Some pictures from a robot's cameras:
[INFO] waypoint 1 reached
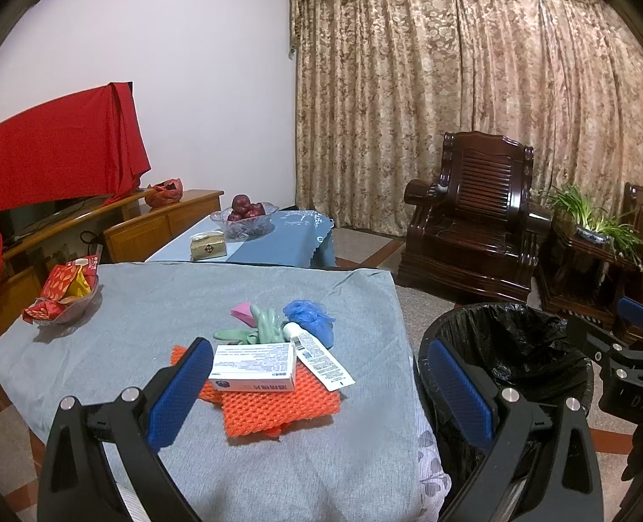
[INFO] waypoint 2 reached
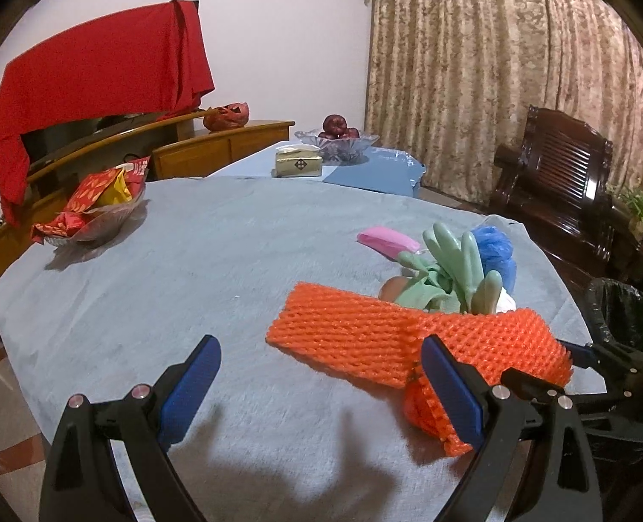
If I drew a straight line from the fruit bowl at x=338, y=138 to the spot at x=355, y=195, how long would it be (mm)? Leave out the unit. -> 340
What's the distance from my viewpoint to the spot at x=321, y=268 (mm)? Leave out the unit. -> 321
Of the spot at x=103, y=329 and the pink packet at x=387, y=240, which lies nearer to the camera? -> spot at x=103, y=329
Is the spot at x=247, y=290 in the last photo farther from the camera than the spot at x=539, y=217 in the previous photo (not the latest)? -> Nope
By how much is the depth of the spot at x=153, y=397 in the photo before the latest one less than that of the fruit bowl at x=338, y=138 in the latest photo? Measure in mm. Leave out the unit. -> 688
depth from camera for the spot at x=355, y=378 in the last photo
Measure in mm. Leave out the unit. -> 199
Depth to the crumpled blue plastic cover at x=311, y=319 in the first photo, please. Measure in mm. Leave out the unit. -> 391
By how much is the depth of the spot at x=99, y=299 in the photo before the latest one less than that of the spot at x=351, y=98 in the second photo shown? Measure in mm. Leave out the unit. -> 1555
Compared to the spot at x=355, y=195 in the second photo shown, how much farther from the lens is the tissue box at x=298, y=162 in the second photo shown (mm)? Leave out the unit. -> 93
